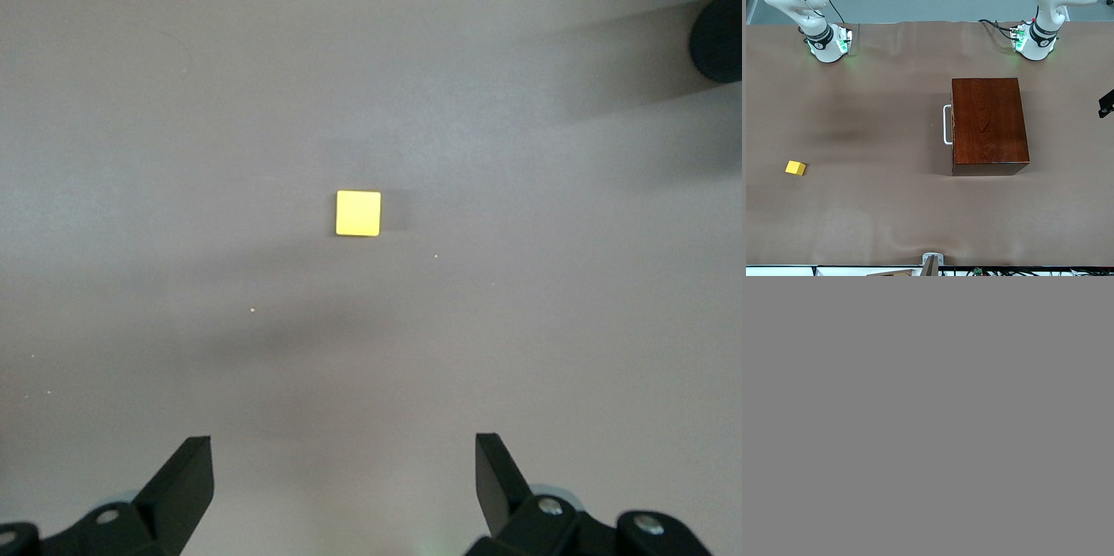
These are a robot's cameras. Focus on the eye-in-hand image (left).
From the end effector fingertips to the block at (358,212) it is 37.1 centimeters.
